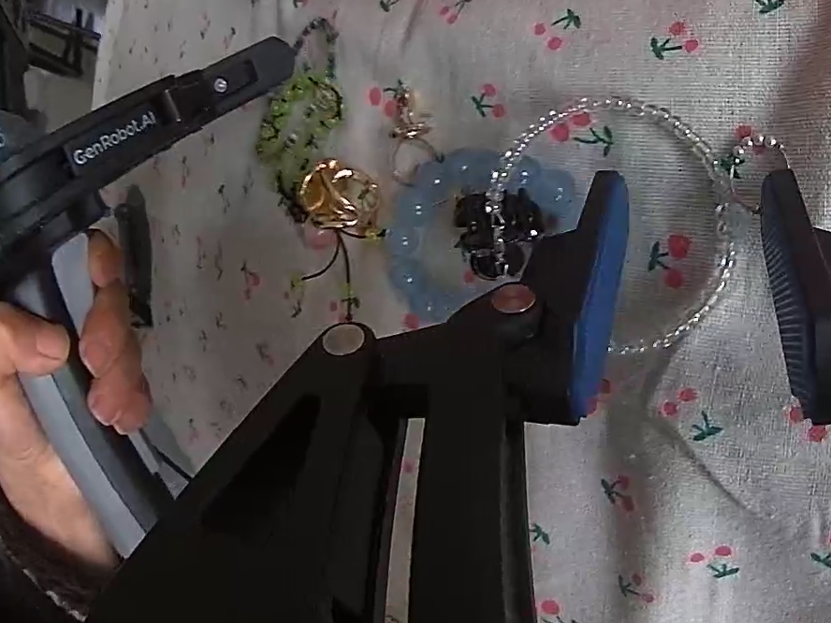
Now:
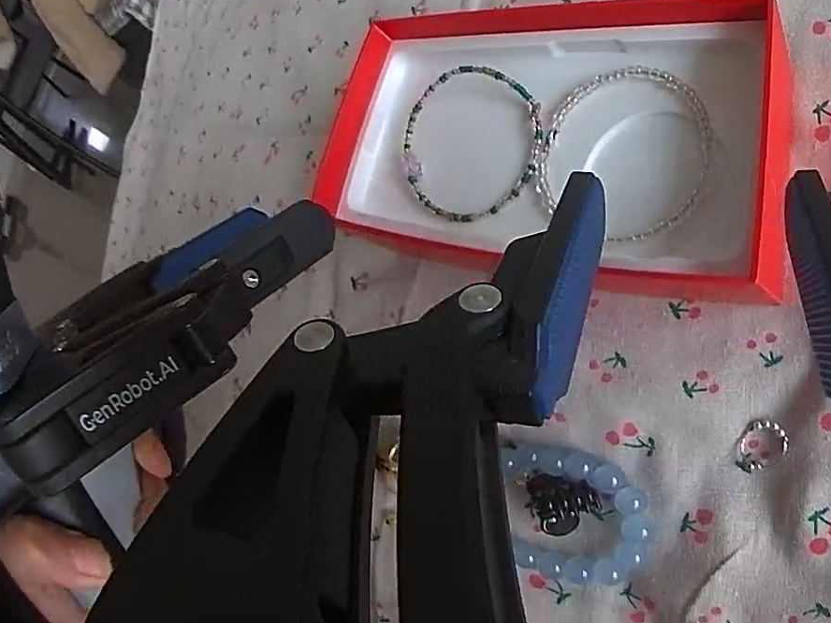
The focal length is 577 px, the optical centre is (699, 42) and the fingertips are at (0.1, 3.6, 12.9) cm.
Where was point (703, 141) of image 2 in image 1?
out of view
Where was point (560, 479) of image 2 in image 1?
[494, 197]
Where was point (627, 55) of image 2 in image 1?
out of view
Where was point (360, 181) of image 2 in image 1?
out of view
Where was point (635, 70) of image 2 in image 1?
out of view
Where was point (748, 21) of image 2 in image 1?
out of view
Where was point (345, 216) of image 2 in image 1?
out of view
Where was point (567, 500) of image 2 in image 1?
[502, 224]
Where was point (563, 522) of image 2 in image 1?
[498, 257]
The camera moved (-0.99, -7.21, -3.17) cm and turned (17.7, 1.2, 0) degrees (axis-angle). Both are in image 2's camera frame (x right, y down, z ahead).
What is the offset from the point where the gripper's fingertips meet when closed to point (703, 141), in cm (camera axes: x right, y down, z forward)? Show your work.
Same point in image 1: out of view, so can't triangulate
Estimated depth ≈ 18.6 cm
Right of the camera = (x − centre x) × depth / focal length = (703 − 699) × 18.6 / 577 = 0.1 cm
Down from the camera = (y − centre y) × depth / focal length = (141 − 42) × 18.6 / 577 = 3.2 cm
From the fingertips = (right, down, depth) − fingertips = (0.1, 3.2, 18.6) − (0.1, 3.6, 12.9) = (0.0, -0.4, 5.7) cm
Between the fingers? no
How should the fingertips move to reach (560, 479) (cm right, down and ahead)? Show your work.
Same point in image 1: (494, 197)
Lens distortion: too large to triangulate
Estimated depth ≈ 15.9 cm
Right of the camera ≈ -5.0 cm
Down from the camera ≈ 15.7 cm
From the fingertips = (right, down, depth) − fingertips = (-5.0, 15.7, 15.9) − (0.1, 3.6, 12.9) = (-5.1, 12.1, 3.0) cm
Between the fingers? no
